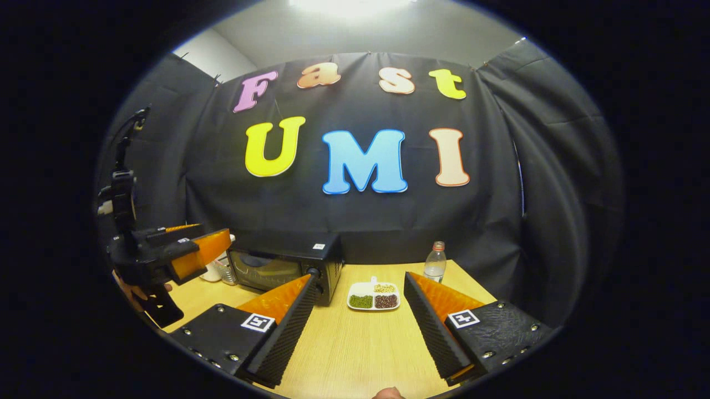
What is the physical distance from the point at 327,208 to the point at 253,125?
2.161 ft

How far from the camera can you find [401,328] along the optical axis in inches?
12.53

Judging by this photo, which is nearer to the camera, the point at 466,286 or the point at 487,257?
the point at 466,286

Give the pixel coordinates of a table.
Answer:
[355, 343]

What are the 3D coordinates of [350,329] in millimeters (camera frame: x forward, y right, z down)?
(329, -16, 346)

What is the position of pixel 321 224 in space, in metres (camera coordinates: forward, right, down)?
(0.721, -0.149, 0.098)

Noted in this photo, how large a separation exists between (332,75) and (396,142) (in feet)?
2.023

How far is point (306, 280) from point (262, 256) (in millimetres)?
374

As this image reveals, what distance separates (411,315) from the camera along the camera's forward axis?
37.1 centimetres

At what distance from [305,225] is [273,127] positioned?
22.72 inches

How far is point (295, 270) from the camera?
41.2cm

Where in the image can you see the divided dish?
[373, 296]

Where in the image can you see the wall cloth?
(532, 183)

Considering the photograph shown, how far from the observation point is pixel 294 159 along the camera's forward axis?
0.731 m

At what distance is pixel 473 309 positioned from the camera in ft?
0.211

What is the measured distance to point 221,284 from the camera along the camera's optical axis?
0.449 m

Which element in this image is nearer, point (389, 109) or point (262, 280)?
point (262, 280)

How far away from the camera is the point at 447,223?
0.687 meters

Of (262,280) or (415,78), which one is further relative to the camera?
(415,78)

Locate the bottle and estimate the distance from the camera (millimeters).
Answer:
(436, 261), 411 millimeters

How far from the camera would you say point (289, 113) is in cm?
74.8

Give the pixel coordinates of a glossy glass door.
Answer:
(265, 271)
